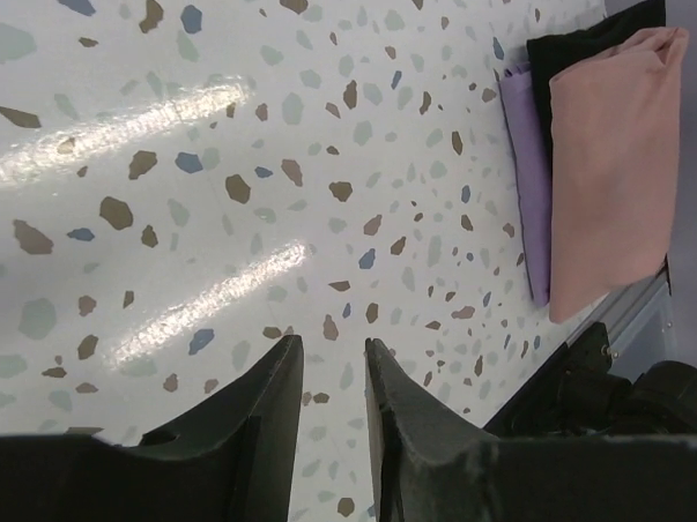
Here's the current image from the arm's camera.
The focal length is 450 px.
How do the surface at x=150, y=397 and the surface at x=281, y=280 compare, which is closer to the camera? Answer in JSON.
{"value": "surface at x=150, y=397"}
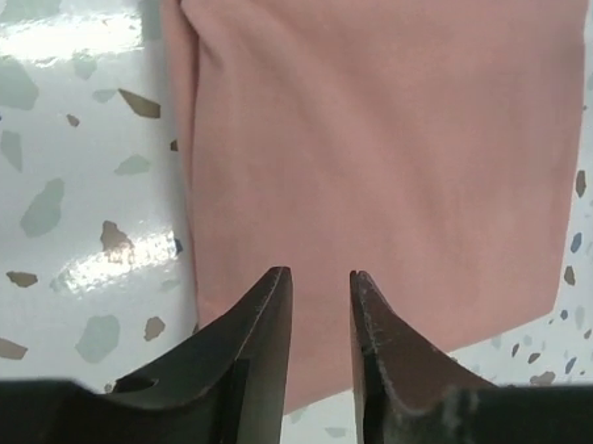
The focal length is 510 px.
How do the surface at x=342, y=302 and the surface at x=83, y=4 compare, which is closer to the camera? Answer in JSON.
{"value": "surface at x=83, y=4"}
